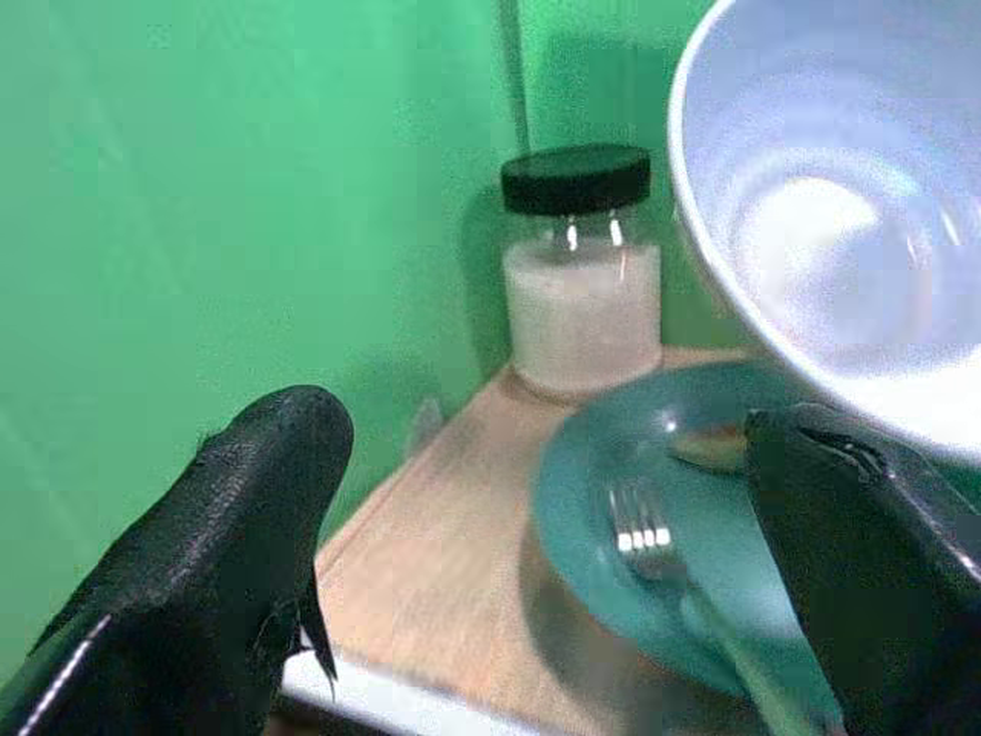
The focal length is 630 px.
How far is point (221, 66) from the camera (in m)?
0.260
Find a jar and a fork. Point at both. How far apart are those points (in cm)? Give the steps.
Jar: at (583, 276), depth ≈ 40.1 cm
Fork: at (659, 554), depth ≈ 28.0 cm
Difference in the image plane ≈ 14.3 cm
Depth difference = 40.1 − 28.0 = 12.1 cm
Straight-line distance = √(difference in the image plane² + depth difference²) = √(14.3² + 12.1²) = 18.7 cm
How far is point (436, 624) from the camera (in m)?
0.281
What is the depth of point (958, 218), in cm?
22.0
